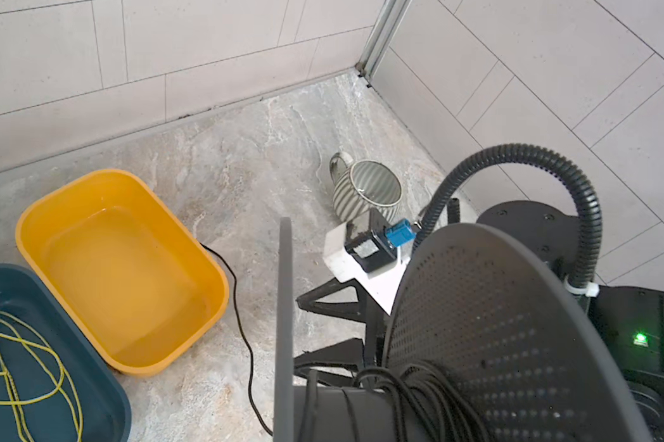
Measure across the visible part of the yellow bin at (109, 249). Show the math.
Real size ~ 24.3 cm
Edges: (58, 189), (189, 346)
Apparent size = sqrt((189 - 58)**2 + (346 - 189)**2) = 204 px
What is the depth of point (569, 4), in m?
0.612
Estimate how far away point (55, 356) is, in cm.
48.4
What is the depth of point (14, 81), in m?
0.525
